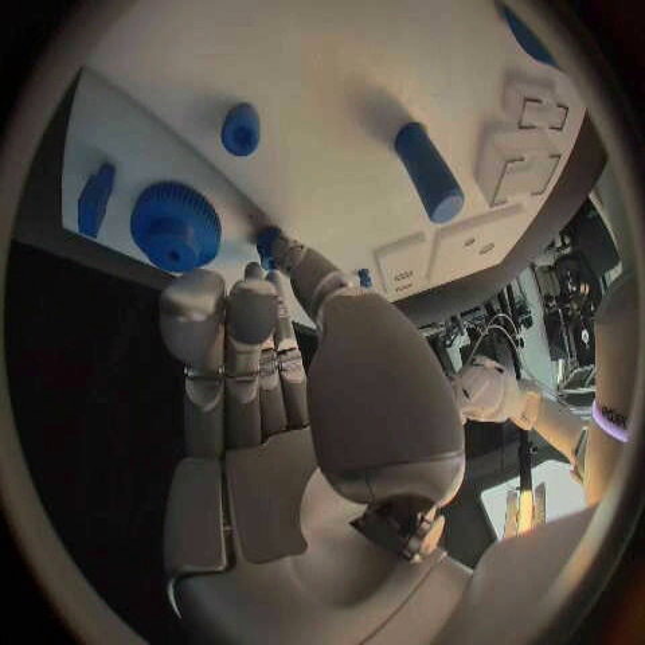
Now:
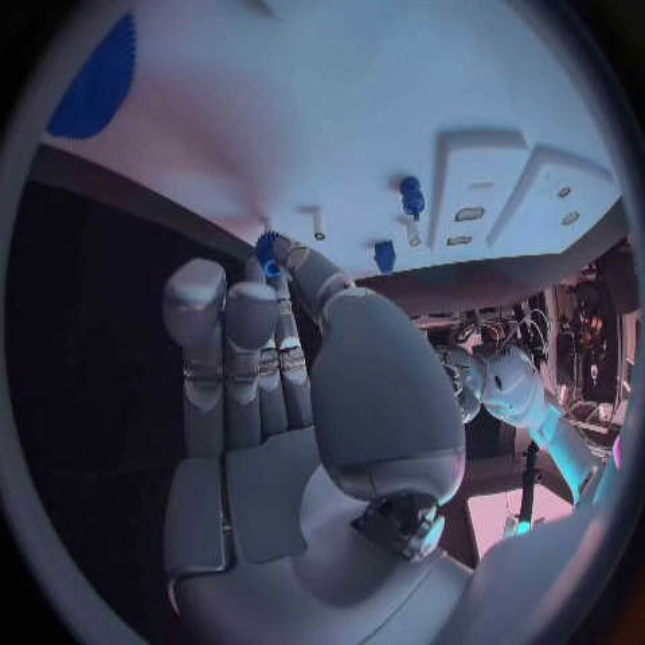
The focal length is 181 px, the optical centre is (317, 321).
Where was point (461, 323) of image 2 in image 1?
[446, 329]
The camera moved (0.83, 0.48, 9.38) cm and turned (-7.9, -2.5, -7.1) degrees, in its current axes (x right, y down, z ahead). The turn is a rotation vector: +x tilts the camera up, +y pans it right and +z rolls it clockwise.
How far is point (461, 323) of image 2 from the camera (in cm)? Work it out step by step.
Same point in image 1: (446, 329)
Lens distortion: too large to triangulate
Depth by eye ≈ 119.6 cm
